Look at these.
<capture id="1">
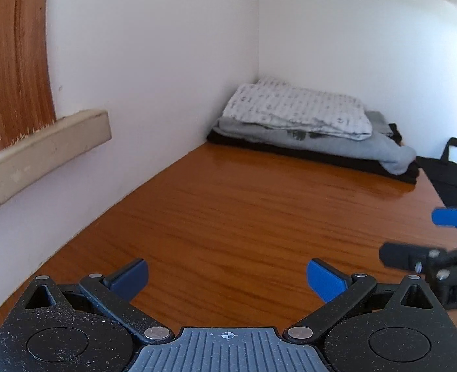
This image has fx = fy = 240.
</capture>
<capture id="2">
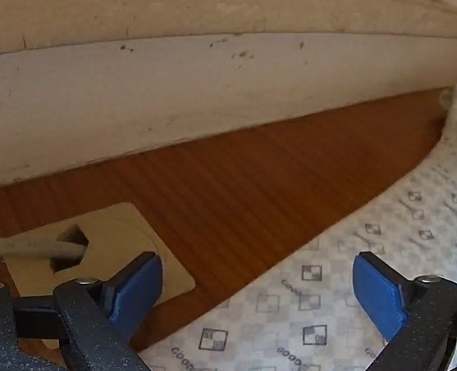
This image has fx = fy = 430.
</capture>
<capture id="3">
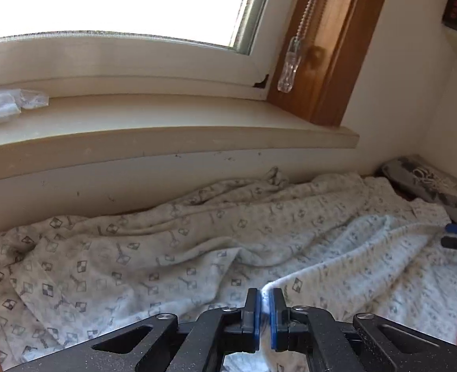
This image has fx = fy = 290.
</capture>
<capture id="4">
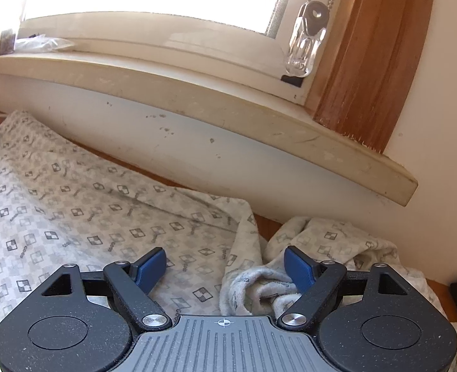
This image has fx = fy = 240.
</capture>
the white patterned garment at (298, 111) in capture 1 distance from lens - 39.5 centimeters
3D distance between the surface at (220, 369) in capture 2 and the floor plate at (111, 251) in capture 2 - 6.7 centimeters
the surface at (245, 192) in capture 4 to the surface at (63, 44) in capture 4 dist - 35.4 centimeters
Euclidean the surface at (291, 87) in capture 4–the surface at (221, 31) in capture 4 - 11.2 centimeters
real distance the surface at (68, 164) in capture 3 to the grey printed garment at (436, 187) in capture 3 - 76.1 centimeters
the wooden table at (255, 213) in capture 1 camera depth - 26.3 centimeters
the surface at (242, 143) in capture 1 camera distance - 40.2 centimeters
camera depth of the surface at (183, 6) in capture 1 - 27.7 centimeters
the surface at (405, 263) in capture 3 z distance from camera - 32.0 centimeters
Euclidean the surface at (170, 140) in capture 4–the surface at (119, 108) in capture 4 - 7.2 centimeters
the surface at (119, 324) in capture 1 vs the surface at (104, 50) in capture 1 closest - the surface at (119, 324) in capture 1
